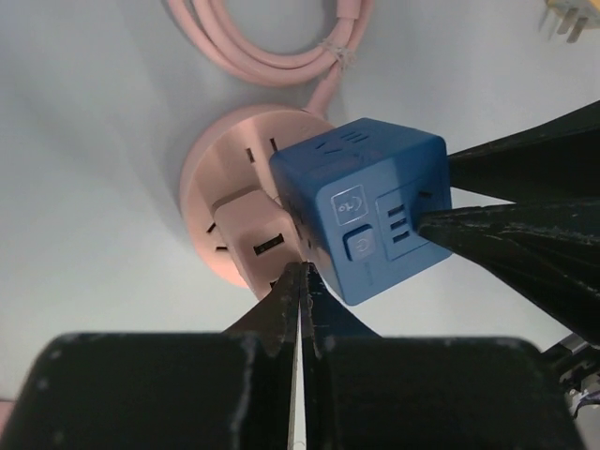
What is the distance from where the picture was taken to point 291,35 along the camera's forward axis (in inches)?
7.37

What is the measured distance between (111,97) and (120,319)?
12.2 centimetres

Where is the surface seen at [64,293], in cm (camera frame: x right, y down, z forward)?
(-12.7, 3.5, 19.3)

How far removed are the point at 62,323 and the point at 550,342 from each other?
1.591 ft

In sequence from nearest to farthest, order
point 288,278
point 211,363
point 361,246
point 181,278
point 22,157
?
point 211,363, point 288,278, point 361,246, point 22,157, point 181,278

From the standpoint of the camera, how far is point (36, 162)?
0.544ft

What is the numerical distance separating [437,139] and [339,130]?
1.96 inches

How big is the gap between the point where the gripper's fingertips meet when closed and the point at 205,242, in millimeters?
60

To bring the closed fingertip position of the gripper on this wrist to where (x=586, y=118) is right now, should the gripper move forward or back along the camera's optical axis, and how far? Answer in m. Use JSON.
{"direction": "back", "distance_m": 0.027}

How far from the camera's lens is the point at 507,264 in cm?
13.2

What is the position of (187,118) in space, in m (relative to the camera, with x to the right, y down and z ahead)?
(-0.058, -0.055, 0.183)

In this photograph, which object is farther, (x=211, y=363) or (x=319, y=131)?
(x=319, y=131)

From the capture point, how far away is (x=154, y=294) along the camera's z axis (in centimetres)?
21.2

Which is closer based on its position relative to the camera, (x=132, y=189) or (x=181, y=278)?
(x=132, y=189)

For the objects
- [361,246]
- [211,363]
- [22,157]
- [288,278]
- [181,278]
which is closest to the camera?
[211,363]

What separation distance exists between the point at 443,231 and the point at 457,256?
0.18 meters

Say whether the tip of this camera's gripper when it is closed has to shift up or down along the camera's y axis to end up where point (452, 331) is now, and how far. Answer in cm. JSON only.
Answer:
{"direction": "down", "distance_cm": 7.9}

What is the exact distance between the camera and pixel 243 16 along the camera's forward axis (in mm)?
176

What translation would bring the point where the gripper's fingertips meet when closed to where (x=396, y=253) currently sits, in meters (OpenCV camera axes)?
(0.040, -0.007, 0.003)

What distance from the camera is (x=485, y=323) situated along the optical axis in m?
0.35

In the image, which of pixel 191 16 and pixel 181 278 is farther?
pixel 181 278

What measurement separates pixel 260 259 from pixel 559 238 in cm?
10.1

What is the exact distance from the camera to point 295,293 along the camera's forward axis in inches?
4.23

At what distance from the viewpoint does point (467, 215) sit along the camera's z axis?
13.1 cm

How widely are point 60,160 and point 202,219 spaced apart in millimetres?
71

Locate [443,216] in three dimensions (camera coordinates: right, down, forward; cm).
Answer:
(5.3, -0.4, 13.8)

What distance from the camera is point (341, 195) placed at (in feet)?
0.44
